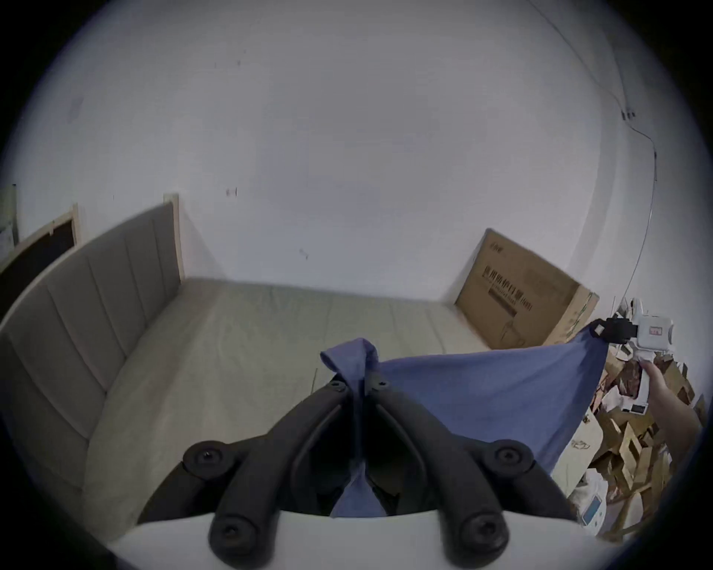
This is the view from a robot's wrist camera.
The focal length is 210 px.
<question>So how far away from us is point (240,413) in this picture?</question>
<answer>40.1 cm</answer>
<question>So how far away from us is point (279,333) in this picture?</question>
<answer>67.7 cm</answer>
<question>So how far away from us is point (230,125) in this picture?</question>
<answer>55.2 cm</answer>
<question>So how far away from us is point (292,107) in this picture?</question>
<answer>57.4 cm</answer>
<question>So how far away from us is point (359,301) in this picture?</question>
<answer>97.4 cm</answer>
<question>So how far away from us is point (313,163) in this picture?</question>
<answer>71.0 cm</answer>
